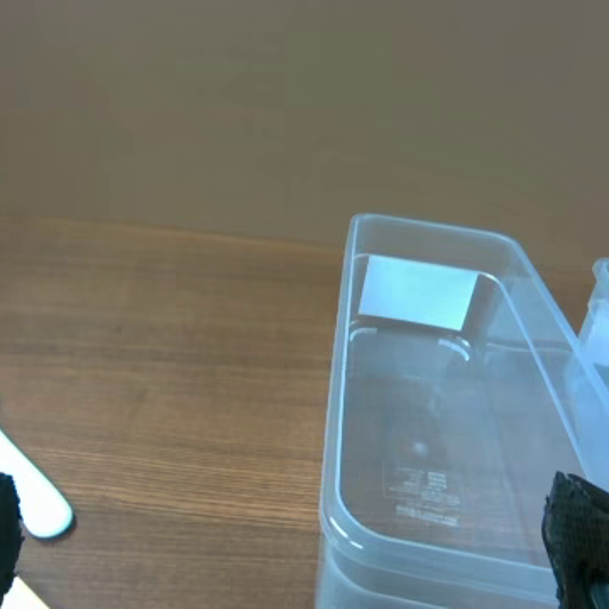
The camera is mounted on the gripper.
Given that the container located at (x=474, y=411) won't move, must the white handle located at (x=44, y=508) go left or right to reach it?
Right

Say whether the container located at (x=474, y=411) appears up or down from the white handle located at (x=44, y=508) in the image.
Up

